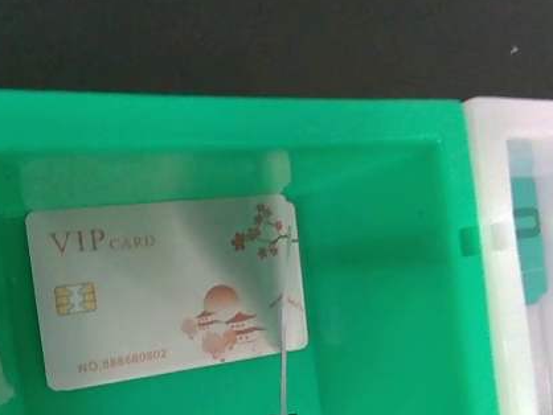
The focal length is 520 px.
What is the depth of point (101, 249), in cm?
16.1
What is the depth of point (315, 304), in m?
0.189
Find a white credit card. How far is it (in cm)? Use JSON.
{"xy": [152, 287], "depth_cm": 16.8}
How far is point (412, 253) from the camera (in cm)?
13.8
